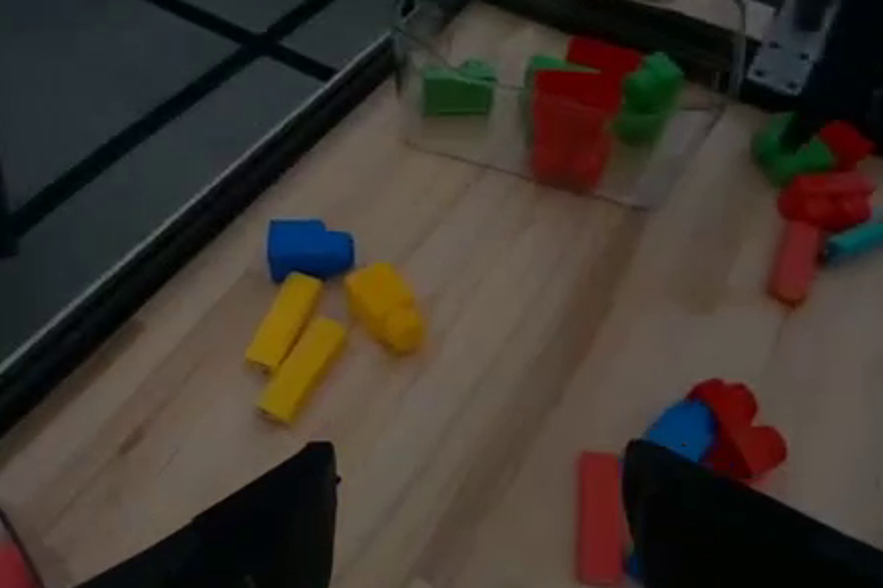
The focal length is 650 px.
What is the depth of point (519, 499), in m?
0.385
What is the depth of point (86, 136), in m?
1.731
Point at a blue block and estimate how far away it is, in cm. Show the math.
Pixel: (680, 429)
Endpoints: (663, 416), (712, 438)
Span in pixels = sqrt((712 - 663)^2 + (438 - 416)^2) = 54 px
Physical span: about 3.1 cm
Distance from the camera = focal length * physical span / span in pixels = 650 * 3.1 / 54 = 37.3 cm
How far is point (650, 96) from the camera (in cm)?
51.5
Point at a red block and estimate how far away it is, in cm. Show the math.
Pixel: (600, 527)
Endpoints: (599, 453), (599, 585)
Span in pixels = 585 - 453 = 132 px
Physical span: about 7.6 cm
Distance from the camera = focal length * physical span / span in pixels = 650 * 7.6 / 132 = 37.4 cm
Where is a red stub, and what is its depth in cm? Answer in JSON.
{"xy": [2, 585], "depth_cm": 32.3}
